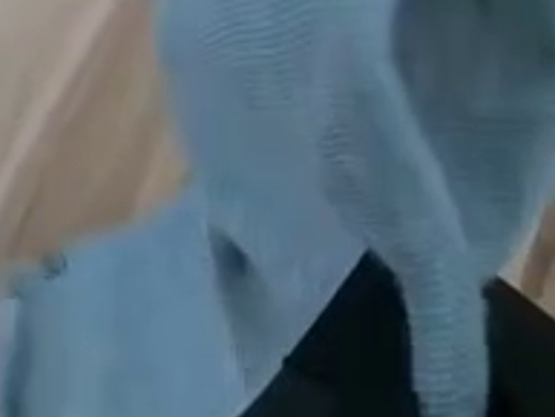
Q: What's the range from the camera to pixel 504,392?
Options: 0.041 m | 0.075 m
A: 0.075 m
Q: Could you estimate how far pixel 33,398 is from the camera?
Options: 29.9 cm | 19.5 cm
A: 29.9 cm
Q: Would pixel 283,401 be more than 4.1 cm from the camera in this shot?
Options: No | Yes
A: Yes
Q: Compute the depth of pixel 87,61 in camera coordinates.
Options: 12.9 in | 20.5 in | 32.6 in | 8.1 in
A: 12.9 in
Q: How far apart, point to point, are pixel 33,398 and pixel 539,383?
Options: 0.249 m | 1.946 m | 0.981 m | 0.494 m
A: 0.249 m
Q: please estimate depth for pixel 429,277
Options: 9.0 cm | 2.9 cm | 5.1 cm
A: 9.0 cm
